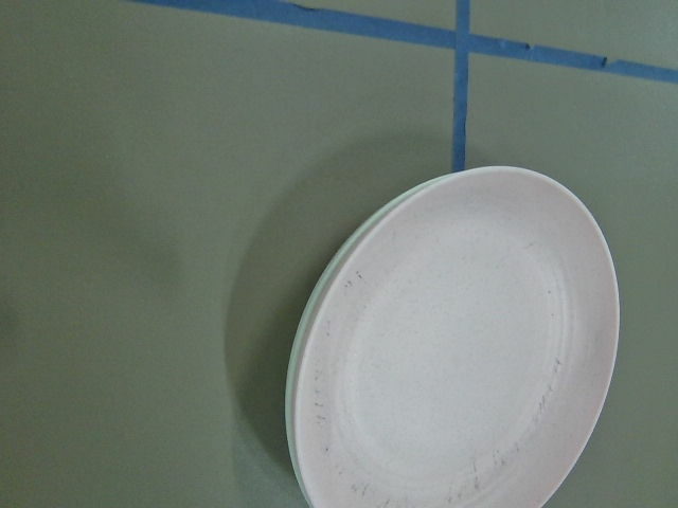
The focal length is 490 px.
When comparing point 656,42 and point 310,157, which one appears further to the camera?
point 656,42

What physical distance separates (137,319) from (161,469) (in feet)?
0.244

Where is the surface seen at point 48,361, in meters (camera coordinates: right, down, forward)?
(-0.122, 0.044, 0.205)

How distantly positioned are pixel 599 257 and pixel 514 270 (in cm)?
5.5

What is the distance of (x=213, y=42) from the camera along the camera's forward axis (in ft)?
0.713

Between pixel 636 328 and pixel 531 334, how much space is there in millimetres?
135

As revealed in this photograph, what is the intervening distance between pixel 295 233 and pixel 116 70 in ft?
0.345

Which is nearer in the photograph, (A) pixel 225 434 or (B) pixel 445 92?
(A) pixel 225 434

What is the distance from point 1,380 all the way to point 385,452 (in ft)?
0.613

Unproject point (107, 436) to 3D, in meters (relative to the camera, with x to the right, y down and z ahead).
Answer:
(-0.104, 0.080, 0.220)

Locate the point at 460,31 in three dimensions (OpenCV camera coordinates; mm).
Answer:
(67, -126, 275)

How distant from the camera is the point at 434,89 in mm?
273

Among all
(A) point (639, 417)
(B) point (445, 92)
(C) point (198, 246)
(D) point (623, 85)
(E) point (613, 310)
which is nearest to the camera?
(C) point (198, 246)

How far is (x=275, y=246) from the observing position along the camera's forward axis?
24.3cm

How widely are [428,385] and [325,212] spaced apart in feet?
0.378

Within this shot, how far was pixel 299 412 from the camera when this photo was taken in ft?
0.734

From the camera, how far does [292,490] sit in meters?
0.265

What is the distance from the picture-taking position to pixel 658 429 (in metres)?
0.419

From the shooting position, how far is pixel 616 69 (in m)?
0.337

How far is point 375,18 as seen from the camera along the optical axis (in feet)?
0.823

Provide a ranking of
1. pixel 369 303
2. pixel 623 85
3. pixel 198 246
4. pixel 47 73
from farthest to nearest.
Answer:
pixel 623 85, pixel 369 303, pixel 198 246, pixel 47 73

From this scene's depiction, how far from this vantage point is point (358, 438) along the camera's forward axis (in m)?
0.263

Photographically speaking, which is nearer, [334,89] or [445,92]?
[334,89]
